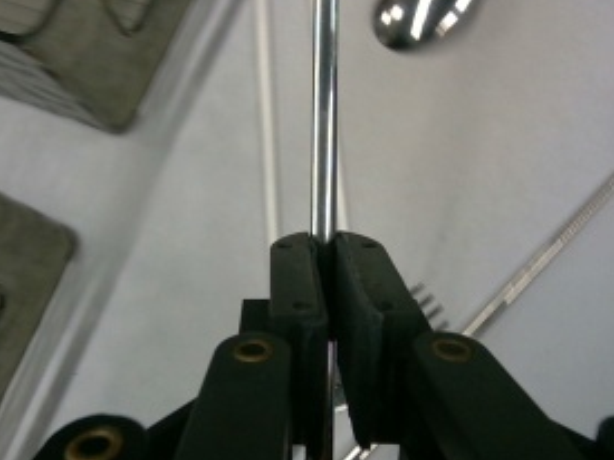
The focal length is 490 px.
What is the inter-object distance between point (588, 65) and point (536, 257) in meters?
0.091

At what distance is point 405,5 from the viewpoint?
0.234 m

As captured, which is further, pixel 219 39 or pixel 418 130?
pixel 219 39

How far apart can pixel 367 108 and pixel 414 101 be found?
21 mm

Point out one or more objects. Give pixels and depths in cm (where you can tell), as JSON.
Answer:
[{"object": "fork", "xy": [525, 273], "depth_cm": 20.1}, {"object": "knife", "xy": [324, 106]}, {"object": "counter", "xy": [525, 115], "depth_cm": 21.8}]

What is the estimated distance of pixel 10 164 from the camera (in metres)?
0.238

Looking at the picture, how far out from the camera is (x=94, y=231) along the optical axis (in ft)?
0.737

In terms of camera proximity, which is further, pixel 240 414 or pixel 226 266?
pixel 226 266

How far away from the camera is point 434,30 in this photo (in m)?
0.230

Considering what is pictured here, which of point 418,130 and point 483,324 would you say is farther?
point 418,130

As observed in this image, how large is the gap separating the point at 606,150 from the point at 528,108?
0.119ft

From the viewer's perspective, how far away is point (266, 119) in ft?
0.755

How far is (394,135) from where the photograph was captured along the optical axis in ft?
0.728

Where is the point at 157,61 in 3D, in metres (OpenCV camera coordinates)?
(-0.073, -0.083, 0.235)

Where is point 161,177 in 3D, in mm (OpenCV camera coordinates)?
(-69, -25, 228)

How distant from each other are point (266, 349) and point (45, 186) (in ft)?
0.684

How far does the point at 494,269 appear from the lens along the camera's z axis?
0.666 ft

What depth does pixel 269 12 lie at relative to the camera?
24.5 centimetres
